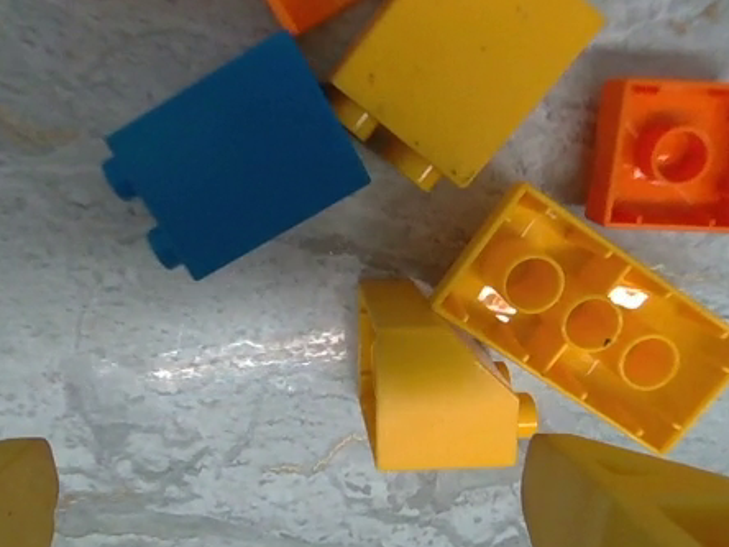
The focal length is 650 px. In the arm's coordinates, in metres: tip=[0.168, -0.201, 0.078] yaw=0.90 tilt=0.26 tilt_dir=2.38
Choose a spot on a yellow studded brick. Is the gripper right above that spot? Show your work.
Yellow studded brick: pixel (590, 317)
Where the gripper would land: (279, 326)
Gap right in the picture ≈ 0.066 m
Gap up in the picture ≈ 0.007 m
Picture right, in the arm's axes = (cos(yaw), sin(yaw)) = (cos(0.90), sin(0.90)) = (0.622, 0.783)
Picture up, in the arm's axes = (-sin(yaw), cos(yaw)) = (-0.783, 0.622)
Move = gap right × picture right + gap up × picture up = 0.066 × (0.622, 0.783) + 0.007 × (-0.783, 0.622) = (0.036, 0.056) m
Target = tip + move = (0.168, -0.201) + (0.036, 0.056) = (0.204, -0.145) m
Distance to move = √(0.036² + 0.056²) = 0.067 m
Lined up (within 0.02 m)? 0.067 ≥ 0.02, so no
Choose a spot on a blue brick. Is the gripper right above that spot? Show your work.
Blue brick: pixel (238, 155)
Where the gripper would land: (279, 326)
Gap right in the picture ≈ -0.008 m
Gap up in the picture ≈ 0.044 m
Picture right, in the arm's axes = (cos(yaw), sin(yaw)) = (cos(0.90), sin(0.90)) = (0.622, 0.783)
Picture up, in the arm's axes = (-sin(yaw), cos(yaw)) = (-0.783, 0.622)
Move = gap right × picture right + gap up × picture up = -0.008 × (0.622, 0.783) + 0.044 × (-0.783, 0.622) = (-0.039, 0.021) m
Target = tip + move = (0.168, -0.201) + (-0.039, 0.021) = (0.129, -0.180) m
Distance to move = √((-0.039)² + 0.021²) = 0.044 m
Lined up (within 0.02 m)? 0.044 ≥ 0.02, so no
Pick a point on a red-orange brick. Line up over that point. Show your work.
Red-orange brick: pixel (678, 151)
Where the gripper would land: (279, 326)
Gap right in the picture ≈ 0.088 m
Gap up in the picture ≈ 0.042 m
Picture right, in the arm's axes = (cos(yaw), sin(yaw)) = (cos(0.90), sin(0.90)) = (0.622, 0.783)
Picture up, in the arm's axes = (-sin(yaw), cos(yaw)) = (-0.783, 0.622)
Move = gap right × picture right + gap up × picture up = 0.088 × (0.622, 0.783) + 0.042 × (-0.783, 0.622) = (0.022, 0.095) m
Target = tip + move = (0.168, -0.201) + (0.022, 0.095) = (0.190, -0.106) m
Distance to move = √(0.022² + 0.095²) = 0.098 m
Lined up before the move (within 0.02 m)? 0.098 ≥ 0.02, so no
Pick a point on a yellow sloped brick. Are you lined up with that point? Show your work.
Yellow sloped brick: pixel (430, 378)
Where the gripper would land: (279, 326)
Gap right in the picture ≈ 0.029 m
Gap up in the picture ≈ -0.001 m
Picture right, in the arm's axes = (cos(yaw), sin(yaw)) = (cos(0.90), sin(0.90)) = (0.622, 0.783)
Picture up, in the arm's axes = (-sin(yaw), cos(yaw)) = (-0.783, 0.622)
Move = gap right × picture right + gap up × picture up = 0.029 × (0.622, 0.783) + (-0.001) × (-0.783, 0.622) = (0.019, 0.022) m
Target = tip + move = (0.168, -0.201) + (0.019, 0.022) = (0.187, -0.179) m
Distance to move = √(0.019² + 0.022²) = 0.029 m
Lined up (within 0.02 m)? 0.029 ≥ 0.02, so no
